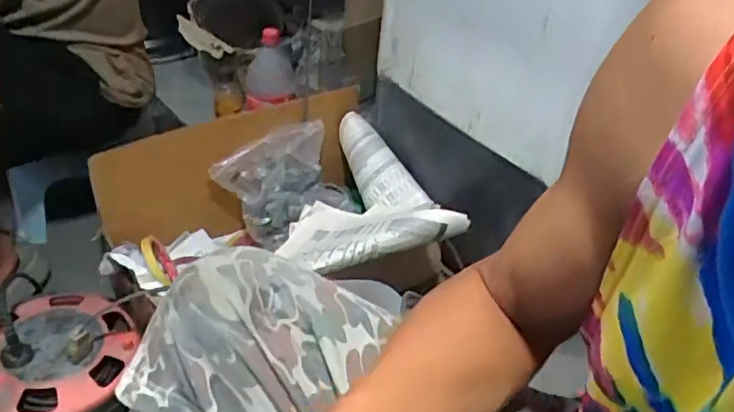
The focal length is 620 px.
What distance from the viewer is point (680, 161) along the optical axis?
0.249 m

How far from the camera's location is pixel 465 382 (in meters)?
0.378

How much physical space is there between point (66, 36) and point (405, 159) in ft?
1.730

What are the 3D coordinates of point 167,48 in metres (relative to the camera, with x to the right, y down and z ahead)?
(-0.471, -0.372, 1.467)

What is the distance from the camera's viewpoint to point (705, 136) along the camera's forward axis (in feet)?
0.782

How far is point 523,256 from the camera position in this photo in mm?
377

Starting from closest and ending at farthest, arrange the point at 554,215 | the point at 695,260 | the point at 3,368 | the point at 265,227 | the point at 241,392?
1. the point at 695,260
2. the point at 554,215
3. the point at 241,392
4. the point at 3,368
5. the point at 265,227

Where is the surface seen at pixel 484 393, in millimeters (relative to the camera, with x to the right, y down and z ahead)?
(72, 116, 383)

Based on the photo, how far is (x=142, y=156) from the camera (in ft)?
2.874

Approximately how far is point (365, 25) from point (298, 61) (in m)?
0.329

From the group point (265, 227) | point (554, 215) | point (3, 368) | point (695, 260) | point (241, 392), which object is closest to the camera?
point (695, 260)

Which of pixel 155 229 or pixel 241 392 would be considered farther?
pixel 155 229

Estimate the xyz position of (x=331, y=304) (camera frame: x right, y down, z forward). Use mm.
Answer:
(-27, 74, 465)

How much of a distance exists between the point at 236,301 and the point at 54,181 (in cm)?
68.2

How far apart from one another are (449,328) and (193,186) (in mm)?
675

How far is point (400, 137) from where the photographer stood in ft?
3.357

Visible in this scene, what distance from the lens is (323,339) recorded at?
1.411ft

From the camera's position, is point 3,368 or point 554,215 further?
point 3,368

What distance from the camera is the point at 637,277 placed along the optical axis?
0.290 meters

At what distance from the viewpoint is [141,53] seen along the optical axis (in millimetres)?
919

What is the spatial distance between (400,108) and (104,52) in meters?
0.440

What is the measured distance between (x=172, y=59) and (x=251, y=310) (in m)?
1.210

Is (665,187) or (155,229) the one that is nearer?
(665,187)
